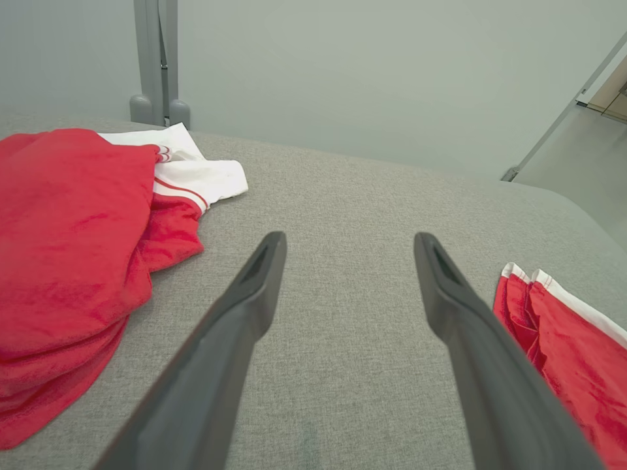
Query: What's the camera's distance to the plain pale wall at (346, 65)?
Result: approximately 0.627 m
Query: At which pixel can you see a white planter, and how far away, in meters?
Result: I can't find the white planter in this picture.
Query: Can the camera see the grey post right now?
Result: yes
